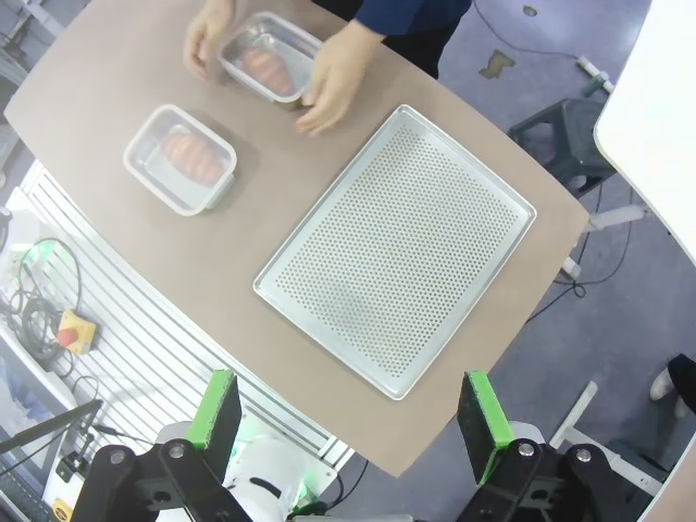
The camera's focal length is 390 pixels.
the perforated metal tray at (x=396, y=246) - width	40.8 centimeters
